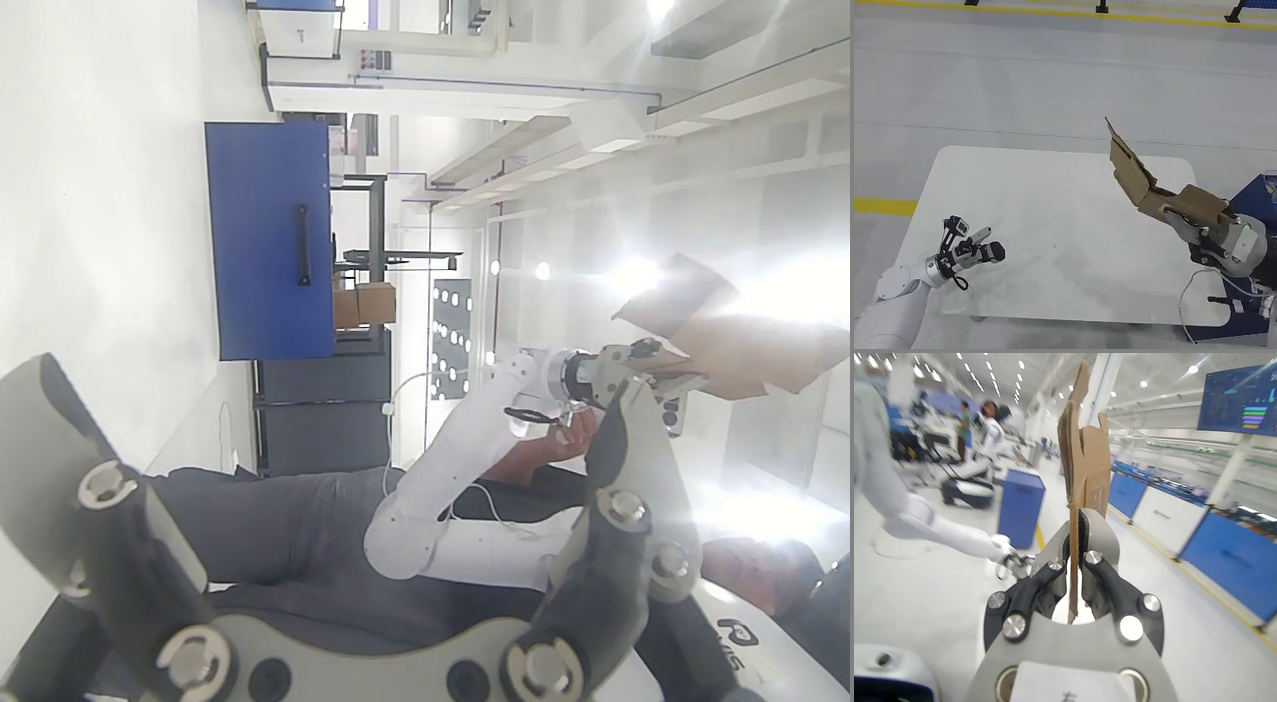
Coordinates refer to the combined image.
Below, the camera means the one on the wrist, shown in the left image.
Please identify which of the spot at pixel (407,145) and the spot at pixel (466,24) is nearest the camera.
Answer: spot at pixel (466,24)
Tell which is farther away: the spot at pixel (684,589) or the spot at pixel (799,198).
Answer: spot at pixel (799,198)
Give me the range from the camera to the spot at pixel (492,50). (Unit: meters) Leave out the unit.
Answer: 5.53
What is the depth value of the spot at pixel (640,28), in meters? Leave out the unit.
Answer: 4.85
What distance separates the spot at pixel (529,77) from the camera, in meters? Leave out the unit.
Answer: 5.65
